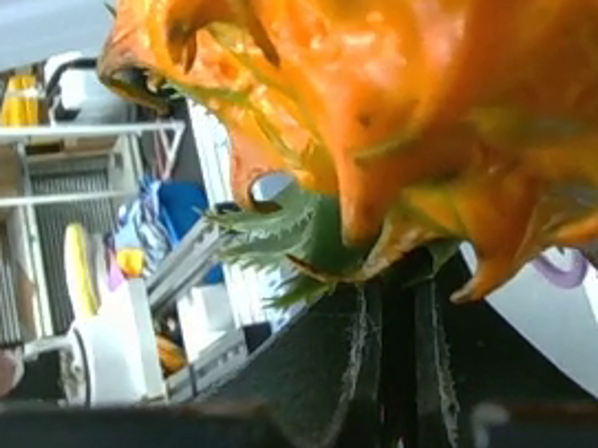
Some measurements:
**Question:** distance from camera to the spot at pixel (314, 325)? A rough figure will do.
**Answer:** 0.10 metres

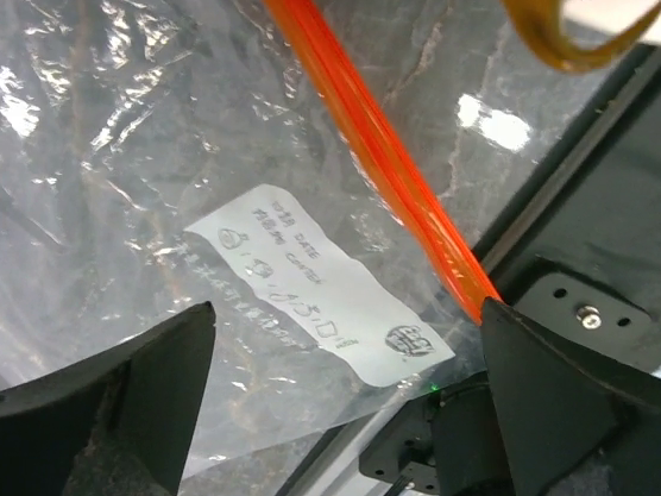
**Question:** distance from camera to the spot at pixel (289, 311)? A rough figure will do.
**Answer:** 0.25 metres

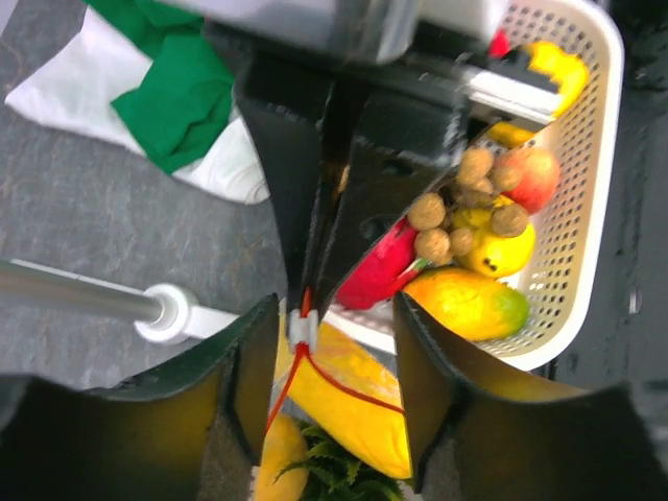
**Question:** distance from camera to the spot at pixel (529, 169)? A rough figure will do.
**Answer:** 0.35 metres

